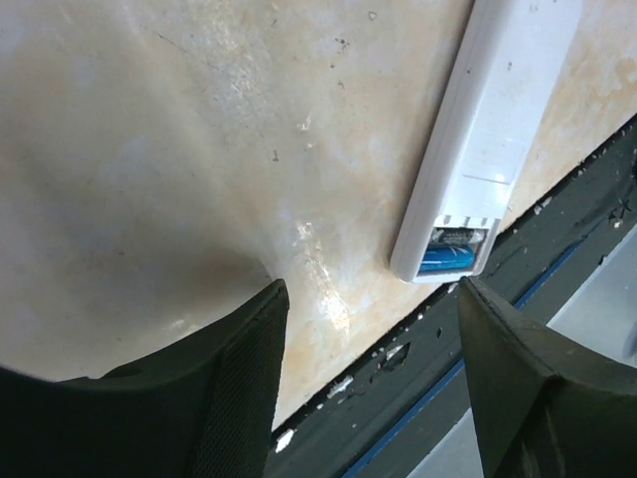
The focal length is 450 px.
how far is the blue battery at x=452, y=257 away from the gripper tips
5.6 centimeters

